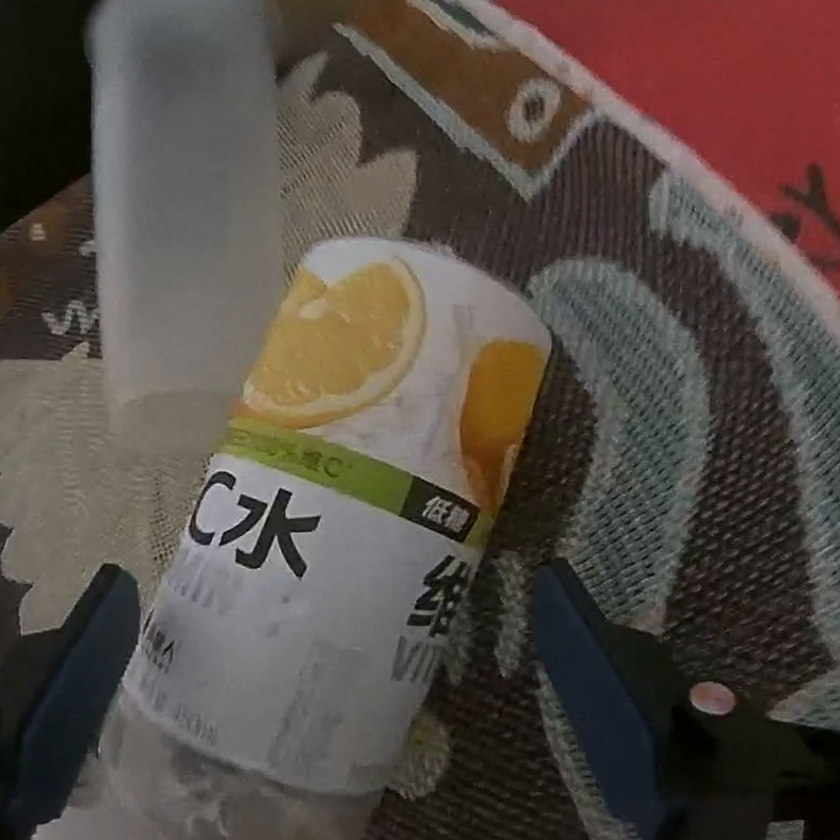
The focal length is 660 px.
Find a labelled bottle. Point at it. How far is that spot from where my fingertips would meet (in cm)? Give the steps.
Where the fingertips would meet: pixel (334, 575), depth ~ 12.9 cm
Labelled bottle: pixel (315, 585), depth ~ 10.9 cm
Ahead = object depth - fingertip depth = 10.9 - 12.9 = -2.0 cm
Right of the fingertips ~ -0.3 cm
Down from the fingertips ~ -0.4 cm
Distance = sqrt(ahead**2 + right**2 + down**2) = sqrt((-2.0)**2 + (-0.3)**2 + (-0.4)**2) = 2.1 cm
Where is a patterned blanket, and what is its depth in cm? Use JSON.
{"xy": [764, 465], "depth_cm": 11.9}
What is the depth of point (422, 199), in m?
0.212
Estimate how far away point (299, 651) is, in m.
0.107
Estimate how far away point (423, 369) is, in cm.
11.8
